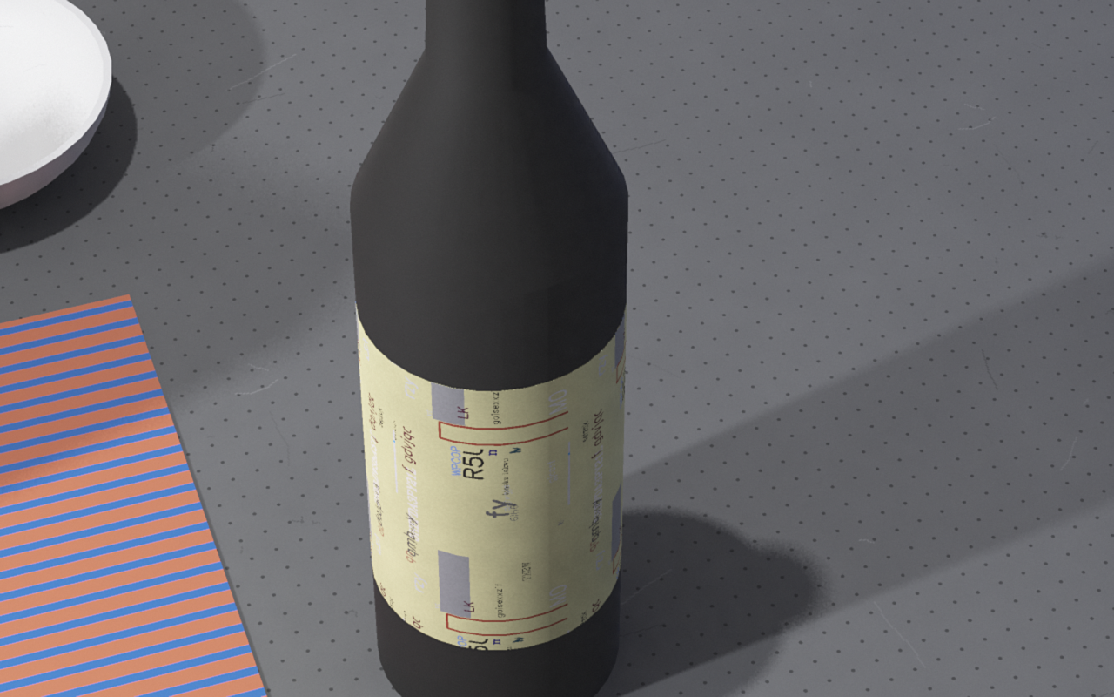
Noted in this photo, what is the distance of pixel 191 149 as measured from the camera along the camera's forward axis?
1159 mm

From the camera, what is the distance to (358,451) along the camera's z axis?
105.2 centimetres

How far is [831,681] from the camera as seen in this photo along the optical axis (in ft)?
3.227

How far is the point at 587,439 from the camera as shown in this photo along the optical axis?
0.893 m

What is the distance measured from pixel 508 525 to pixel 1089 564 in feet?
0.716

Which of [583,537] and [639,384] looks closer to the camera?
[583,537]

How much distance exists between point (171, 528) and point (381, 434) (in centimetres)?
15.3

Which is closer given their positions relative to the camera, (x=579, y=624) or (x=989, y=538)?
(x=579, y=624)

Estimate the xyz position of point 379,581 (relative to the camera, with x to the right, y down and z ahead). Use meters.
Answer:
(-0.053, 0.070, 0.954)

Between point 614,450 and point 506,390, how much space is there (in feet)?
0.202

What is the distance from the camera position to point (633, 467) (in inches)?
41.23

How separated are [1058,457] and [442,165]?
309mm

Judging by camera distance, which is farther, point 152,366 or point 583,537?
point 152,366

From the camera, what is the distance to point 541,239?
835 millimetres

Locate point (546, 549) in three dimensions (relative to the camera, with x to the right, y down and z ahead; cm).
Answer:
(-0.3, 5.8, 91.4)

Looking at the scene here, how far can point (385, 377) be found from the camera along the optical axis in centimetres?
87.8

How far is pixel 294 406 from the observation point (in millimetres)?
1067

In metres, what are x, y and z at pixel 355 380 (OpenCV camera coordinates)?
(-0.068, 0.011, 1.076)

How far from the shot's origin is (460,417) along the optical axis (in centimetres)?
87.2

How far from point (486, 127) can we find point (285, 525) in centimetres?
24.8

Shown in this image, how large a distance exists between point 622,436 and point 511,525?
0.045m
